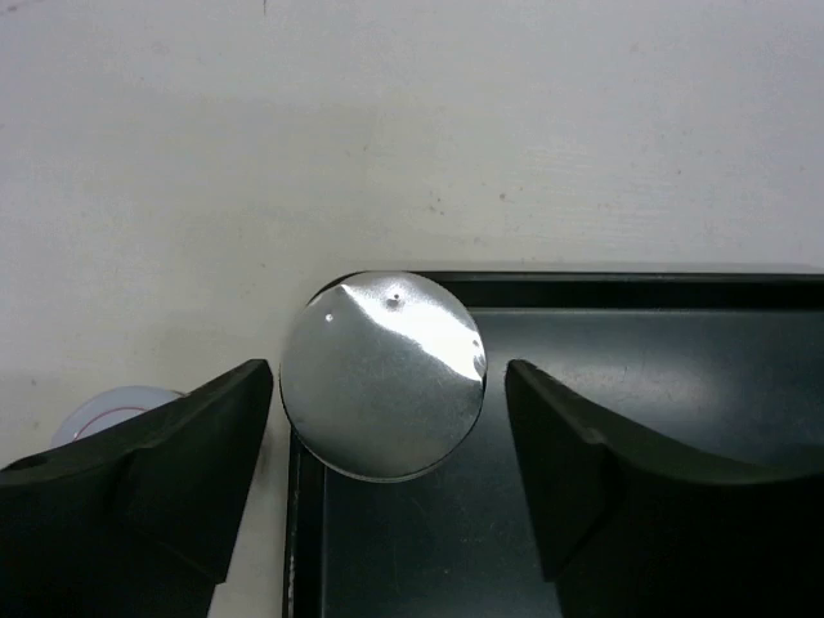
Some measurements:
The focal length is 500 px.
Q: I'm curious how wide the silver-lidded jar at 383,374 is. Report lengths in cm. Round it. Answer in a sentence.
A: The width of the silver-lidded jar at 383,374 is 6 cm.
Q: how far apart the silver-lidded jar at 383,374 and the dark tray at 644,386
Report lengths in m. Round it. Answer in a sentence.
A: The actual distance between the silver-lidded jar at 383,374 and the dark tray at 644,386 is close to 0.21 m.
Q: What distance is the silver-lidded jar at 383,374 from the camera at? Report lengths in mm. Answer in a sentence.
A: The silver-lidded jar at 383,374 has a depth from the camera of 137 mm.
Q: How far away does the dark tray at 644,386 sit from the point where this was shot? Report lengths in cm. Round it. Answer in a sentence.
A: The dark tray at 644,386 is at a depth of 28 cm.
